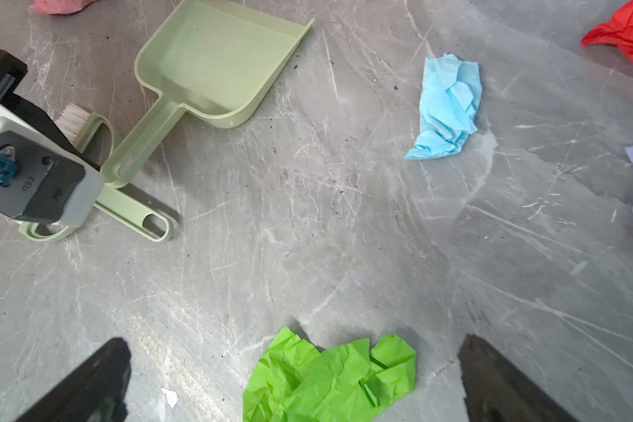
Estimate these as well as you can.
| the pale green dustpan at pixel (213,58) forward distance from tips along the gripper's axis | 25 cm |
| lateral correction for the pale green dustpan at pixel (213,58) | left |
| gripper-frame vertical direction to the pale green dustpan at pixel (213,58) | up |
